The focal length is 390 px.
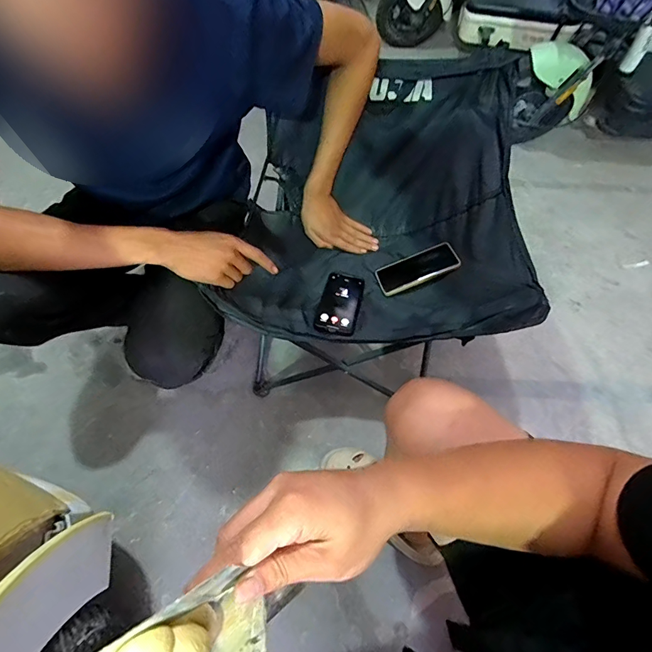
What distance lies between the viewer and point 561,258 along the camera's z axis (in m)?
1.191

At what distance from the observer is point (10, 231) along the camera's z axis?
20.45 inches

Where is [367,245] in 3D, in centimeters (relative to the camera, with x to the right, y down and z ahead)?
(9.3, -17.8, 86.4)

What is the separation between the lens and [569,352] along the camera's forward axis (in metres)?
1.042

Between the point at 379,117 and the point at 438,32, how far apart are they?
57.34 inches

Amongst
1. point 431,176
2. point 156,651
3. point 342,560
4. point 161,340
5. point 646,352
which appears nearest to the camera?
point 156,651

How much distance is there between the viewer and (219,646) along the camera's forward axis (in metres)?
0.247

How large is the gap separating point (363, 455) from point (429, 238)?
0.482m

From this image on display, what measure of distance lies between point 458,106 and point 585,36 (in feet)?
3.994

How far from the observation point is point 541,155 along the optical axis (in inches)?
60.20

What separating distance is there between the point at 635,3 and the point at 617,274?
683 millimetres

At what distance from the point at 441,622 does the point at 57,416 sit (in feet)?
3.027

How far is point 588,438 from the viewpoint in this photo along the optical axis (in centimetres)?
90.1

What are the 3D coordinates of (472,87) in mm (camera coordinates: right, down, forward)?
(259, -423, 689)

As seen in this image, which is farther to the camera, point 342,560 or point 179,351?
point 179,351

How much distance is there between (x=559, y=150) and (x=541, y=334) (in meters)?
0.899

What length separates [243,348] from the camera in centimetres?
99.5

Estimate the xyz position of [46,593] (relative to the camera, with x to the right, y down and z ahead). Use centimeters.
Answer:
(-29.3, 28.2, 40.8)

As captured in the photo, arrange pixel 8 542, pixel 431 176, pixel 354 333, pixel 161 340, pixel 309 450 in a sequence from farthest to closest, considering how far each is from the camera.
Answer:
1. pixel 309 450
2. pixel 431 176
3. pixel 354 333
4. pixel 161 340
5. pixel 8 542

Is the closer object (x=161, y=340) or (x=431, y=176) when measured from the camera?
(x=161, y=340)

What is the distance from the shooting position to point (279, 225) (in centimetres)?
80.1

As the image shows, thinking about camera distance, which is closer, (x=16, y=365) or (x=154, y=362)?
(x=154, y=362)

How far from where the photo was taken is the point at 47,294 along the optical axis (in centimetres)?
56.1
